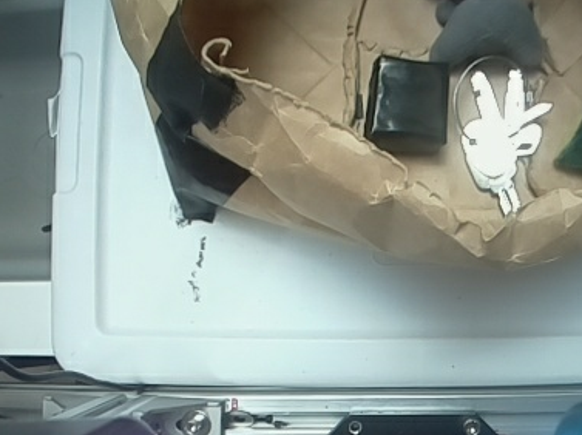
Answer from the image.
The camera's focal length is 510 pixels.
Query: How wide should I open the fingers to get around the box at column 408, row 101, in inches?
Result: It's about 1.7in across.
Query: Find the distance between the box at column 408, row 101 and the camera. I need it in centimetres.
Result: That's 26.7cm.
